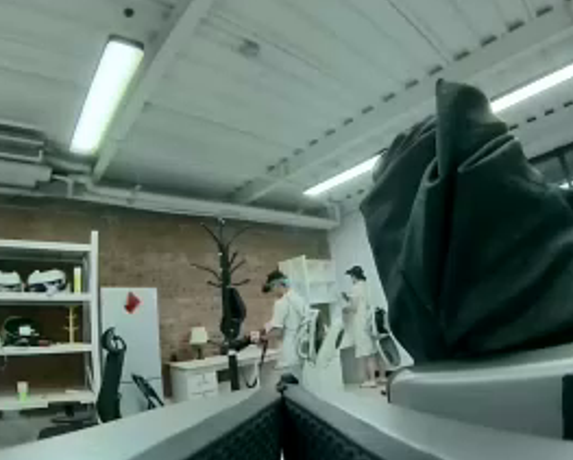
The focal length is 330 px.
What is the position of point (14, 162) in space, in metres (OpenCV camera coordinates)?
(-2.379, -0.584, 2.359)

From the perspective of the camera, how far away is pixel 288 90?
2.559 m

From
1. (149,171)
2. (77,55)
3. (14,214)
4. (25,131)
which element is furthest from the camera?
(149,171)

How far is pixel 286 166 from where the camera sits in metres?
3.753

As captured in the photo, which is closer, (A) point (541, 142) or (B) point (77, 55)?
(B) point (77, 55)

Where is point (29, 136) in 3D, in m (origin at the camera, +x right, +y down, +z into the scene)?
(-2.179, -0.790, 2.312)

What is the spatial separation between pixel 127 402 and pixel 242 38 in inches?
118.51

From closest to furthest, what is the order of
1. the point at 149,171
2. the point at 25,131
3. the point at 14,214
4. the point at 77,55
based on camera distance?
the point at 77,55 → the point at 25,131 → the point at 14,214 → the point at 149,171

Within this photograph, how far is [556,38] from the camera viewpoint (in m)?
1.838

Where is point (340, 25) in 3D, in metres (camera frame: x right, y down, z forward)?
(0.362, -1.353, 1.948)

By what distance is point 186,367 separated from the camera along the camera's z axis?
3.049m

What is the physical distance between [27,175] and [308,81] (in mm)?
2676

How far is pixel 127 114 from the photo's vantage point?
2243mm

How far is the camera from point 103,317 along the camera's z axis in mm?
2560

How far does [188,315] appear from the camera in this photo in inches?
144.79

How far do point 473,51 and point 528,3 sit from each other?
0.569m

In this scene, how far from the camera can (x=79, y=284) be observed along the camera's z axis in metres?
2.541

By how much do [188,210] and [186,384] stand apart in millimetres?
1910

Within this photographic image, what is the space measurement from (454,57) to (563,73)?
0.953 metres

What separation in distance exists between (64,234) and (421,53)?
3.701 metres

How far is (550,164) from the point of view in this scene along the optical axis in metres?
3.831

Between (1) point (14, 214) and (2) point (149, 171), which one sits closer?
(1) point (14, 214)
